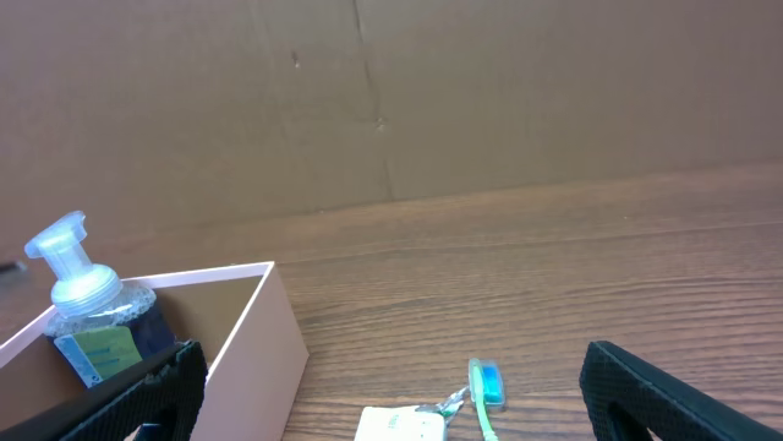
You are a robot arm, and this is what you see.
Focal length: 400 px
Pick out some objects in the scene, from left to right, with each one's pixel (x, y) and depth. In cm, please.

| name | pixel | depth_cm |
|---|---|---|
| clear soap pump bottle | [102, 324] | 29.7 |
| white box | [244, 321] | 25.8 |
| green toothbrush | [486, 387] | 28.6 |

